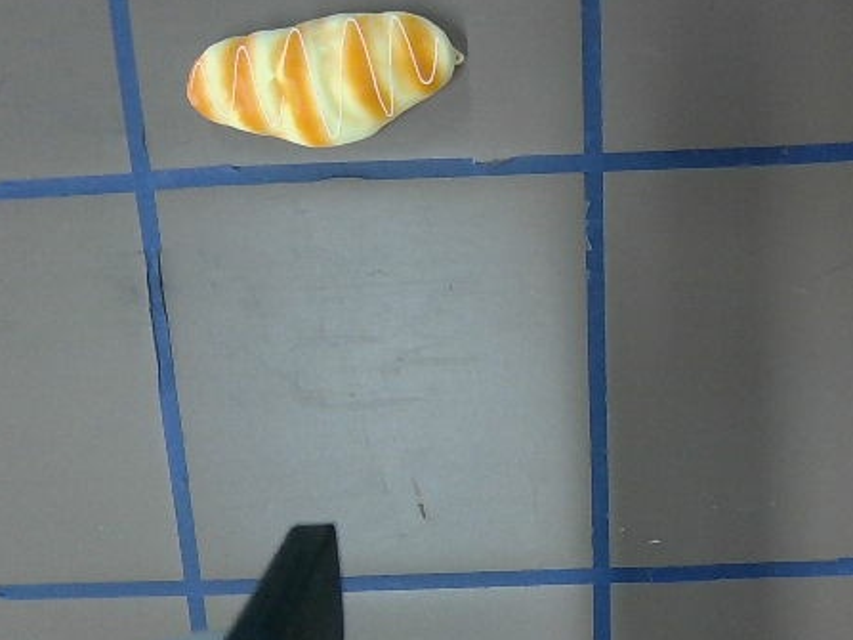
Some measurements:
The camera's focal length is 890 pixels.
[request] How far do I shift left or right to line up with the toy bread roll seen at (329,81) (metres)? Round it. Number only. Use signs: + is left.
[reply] 0.12
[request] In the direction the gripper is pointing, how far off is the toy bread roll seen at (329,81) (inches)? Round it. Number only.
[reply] 12
